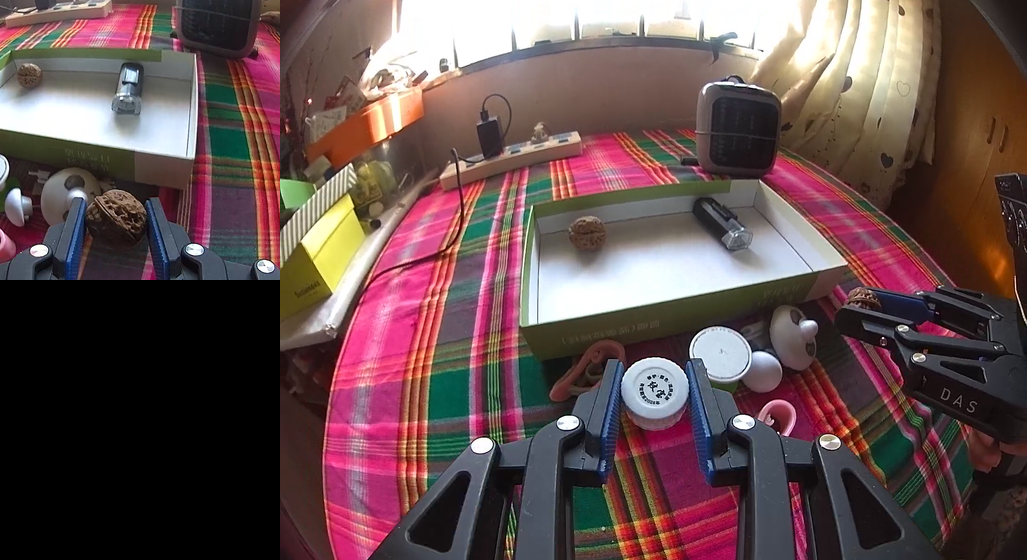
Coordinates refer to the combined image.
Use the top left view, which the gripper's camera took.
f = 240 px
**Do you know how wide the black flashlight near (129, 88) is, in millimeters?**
24 mm

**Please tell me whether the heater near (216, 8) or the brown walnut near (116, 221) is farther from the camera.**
the heater

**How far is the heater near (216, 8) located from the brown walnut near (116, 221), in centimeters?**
28.9 cm

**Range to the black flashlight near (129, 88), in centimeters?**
21.8 cm

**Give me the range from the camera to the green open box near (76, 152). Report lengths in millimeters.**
169 mm

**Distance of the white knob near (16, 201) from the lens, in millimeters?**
144 mm

